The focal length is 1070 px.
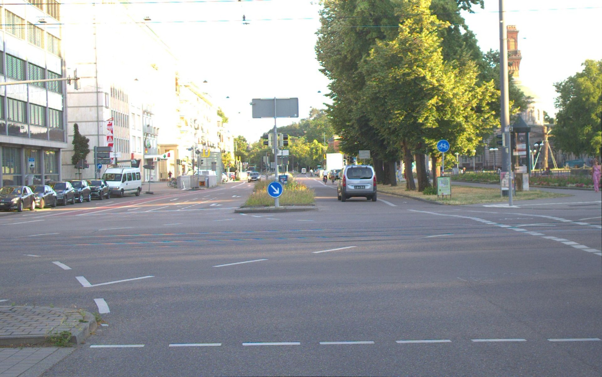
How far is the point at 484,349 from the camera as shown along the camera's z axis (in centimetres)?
959

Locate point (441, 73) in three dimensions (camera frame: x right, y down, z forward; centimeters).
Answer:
(760, -586, 5733)

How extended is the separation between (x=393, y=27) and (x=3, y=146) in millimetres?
30648

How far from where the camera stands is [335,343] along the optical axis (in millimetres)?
9965

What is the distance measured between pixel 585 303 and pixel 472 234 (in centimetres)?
1092

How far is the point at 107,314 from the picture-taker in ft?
39.4

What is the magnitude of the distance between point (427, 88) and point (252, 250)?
133 ft

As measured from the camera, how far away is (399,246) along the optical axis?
68.1ft

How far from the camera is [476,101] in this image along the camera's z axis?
198 feet

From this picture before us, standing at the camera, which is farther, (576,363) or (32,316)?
(32,316)

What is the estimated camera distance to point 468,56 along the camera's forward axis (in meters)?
60.3

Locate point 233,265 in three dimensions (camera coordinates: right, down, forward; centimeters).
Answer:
(-109, 132, 1775)

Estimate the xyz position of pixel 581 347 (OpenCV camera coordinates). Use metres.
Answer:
(2.56, 1.47, 9.75)

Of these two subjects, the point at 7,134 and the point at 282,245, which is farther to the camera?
the point at 7,134

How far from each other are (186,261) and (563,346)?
9.63 metres

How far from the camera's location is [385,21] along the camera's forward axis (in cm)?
6852

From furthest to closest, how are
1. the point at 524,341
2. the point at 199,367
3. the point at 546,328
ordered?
the point at 546,328, the point at 524,341, the point at 199,367

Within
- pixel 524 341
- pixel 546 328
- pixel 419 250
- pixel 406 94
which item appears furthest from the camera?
pixel 406 94

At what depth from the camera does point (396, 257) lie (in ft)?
61.7

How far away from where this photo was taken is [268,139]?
137 ft

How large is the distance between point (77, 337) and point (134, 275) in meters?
6.61

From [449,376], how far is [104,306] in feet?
18.6
